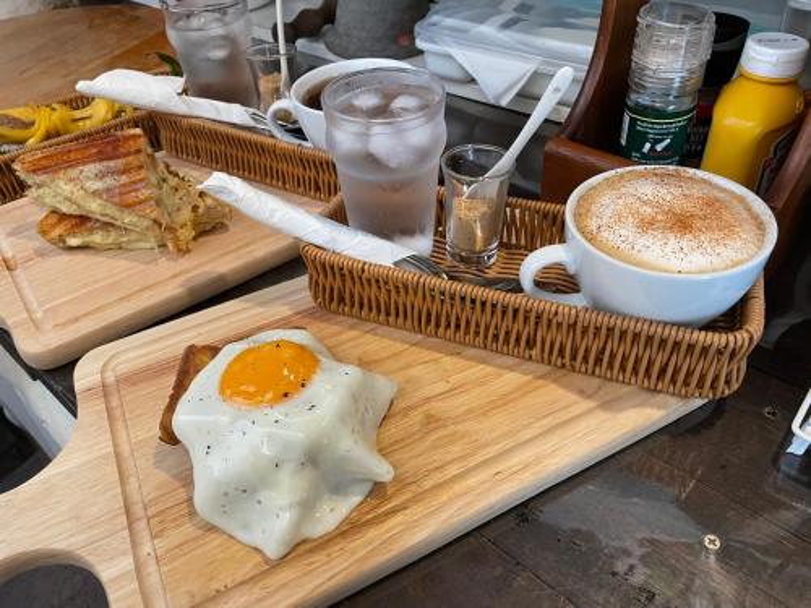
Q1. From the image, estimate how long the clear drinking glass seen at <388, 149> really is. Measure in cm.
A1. 10.7 cm

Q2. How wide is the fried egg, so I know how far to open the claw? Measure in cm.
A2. 11.2 cm

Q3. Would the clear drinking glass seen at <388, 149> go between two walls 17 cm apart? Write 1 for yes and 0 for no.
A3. 1

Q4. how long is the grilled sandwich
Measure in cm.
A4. 15.4 cm

